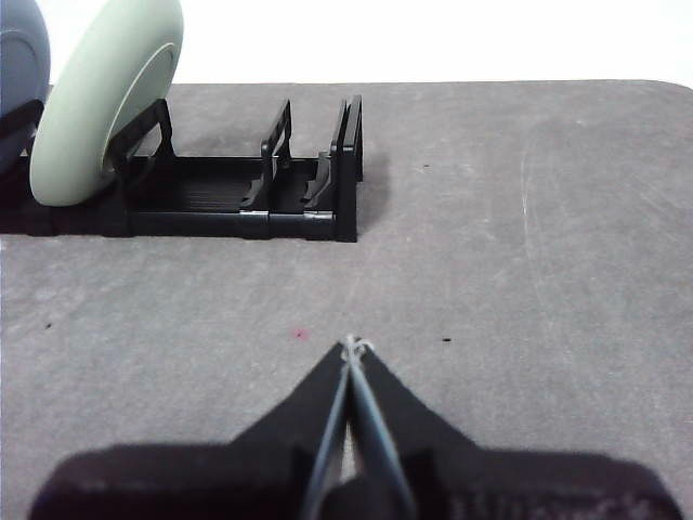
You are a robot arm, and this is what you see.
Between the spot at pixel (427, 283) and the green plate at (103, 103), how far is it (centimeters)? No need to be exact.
24
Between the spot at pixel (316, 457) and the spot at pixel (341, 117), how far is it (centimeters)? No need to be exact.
35
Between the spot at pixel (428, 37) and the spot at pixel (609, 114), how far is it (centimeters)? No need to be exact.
26
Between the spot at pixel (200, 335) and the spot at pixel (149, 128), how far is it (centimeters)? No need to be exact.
21
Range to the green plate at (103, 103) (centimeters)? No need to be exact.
31
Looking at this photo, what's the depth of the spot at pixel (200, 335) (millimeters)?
298
